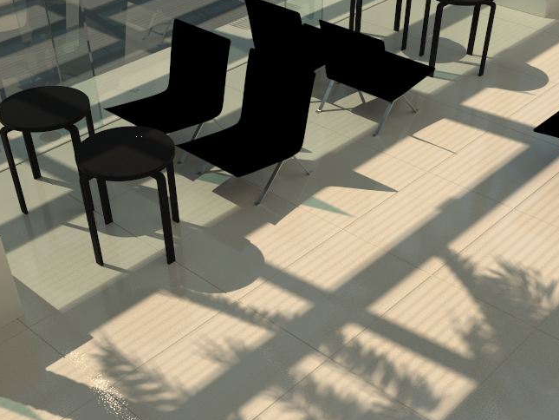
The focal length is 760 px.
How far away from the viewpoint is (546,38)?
8.86 metres

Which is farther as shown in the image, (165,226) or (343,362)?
(165,226)

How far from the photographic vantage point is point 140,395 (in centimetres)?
443

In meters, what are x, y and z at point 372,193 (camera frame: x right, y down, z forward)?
(0.75, -0.12, 6.25)

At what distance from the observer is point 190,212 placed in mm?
6037

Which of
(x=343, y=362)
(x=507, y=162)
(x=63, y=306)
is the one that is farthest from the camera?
(x=507, y=162)

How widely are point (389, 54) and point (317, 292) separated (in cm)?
327

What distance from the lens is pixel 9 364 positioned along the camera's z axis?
4647 mm

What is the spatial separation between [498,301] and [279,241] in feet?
5.41

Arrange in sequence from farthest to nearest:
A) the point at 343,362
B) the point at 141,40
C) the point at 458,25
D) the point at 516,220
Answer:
the point at 458,25 → the point at 141,40 → the point at 516,220 → the point at 343,362

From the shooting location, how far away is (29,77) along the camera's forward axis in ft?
21.1

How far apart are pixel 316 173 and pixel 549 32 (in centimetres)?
408

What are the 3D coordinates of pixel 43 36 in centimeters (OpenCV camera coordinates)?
(-192, -139, 642)

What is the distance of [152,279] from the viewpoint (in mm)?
5340

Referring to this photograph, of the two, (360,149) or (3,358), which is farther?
(360,149)

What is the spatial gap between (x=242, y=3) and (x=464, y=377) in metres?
4.85

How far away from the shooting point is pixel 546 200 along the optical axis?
6.17 meters

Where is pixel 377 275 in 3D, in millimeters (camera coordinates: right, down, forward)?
(697, 467, 5373)

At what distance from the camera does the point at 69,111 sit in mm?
5756

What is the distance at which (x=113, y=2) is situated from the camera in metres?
6.82

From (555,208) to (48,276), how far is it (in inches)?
154

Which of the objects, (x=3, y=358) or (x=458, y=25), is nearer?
(x=3, y=358)

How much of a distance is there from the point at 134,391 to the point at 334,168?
9.48 feet
